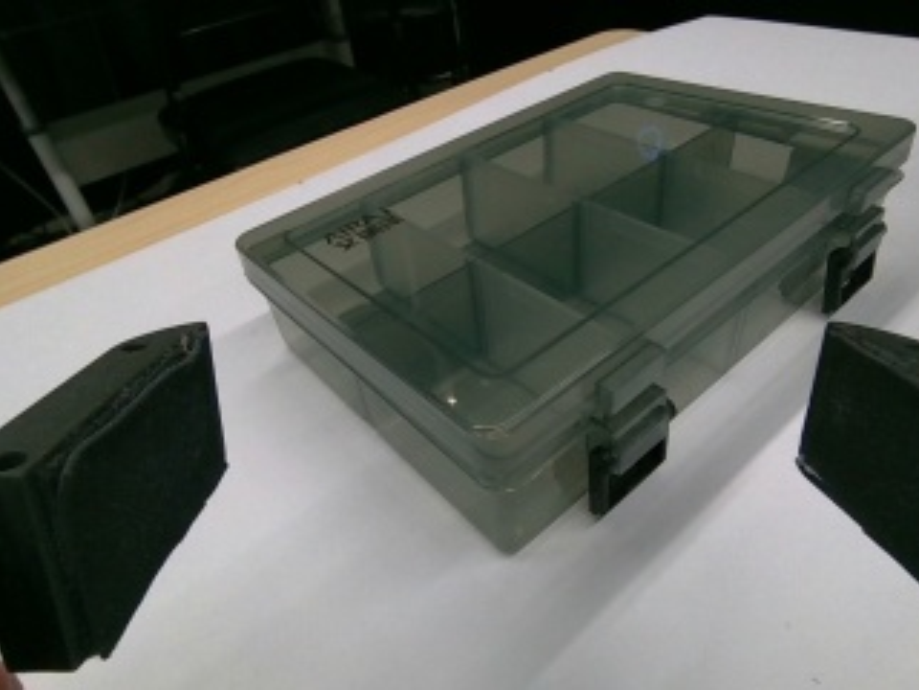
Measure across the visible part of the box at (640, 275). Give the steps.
Actual size ≈ 20.5 cm
Endpoints: (349, 404), (906, 158)
Apparent size = √((906 - 349)² + (404 - 158)²) = 609 px
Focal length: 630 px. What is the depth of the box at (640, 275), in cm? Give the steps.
Depth = focal length · actual size / apparent size = 630 · 20.5 / 609 = 21.2 cm
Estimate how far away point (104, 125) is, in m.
1.34
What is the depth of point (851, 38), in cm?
43.9
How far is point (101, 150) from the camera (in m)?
1.37
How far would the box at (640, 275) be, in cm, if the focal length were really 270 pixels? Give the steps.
Depth = focal length · actual size / apparent size = 270 · 20.5 / 609 = 9.1 cm
